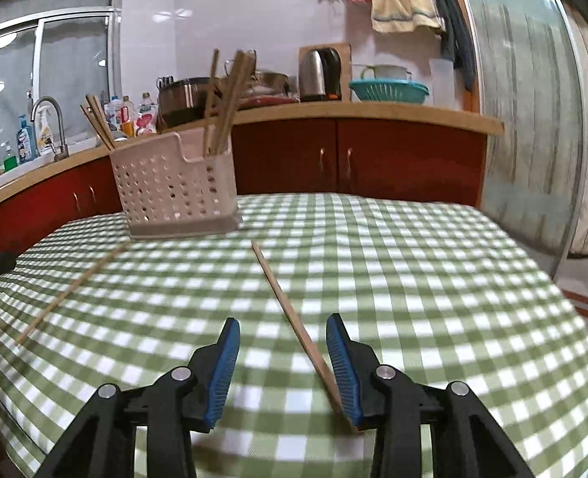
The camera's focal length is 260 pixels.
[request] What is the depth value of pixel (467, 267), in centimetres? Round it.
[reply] 23
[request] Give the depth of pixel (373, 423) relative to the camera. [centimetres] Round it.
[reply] 6
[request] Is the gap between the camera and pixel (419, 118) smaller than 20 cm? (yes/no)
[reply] No.
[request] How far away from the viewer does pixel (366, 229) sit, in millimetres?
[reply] 328
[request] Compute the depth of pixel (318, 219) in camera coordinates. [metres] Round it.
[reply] 0.37
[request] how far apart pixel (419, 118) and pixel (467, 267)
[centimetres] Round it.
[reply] 39
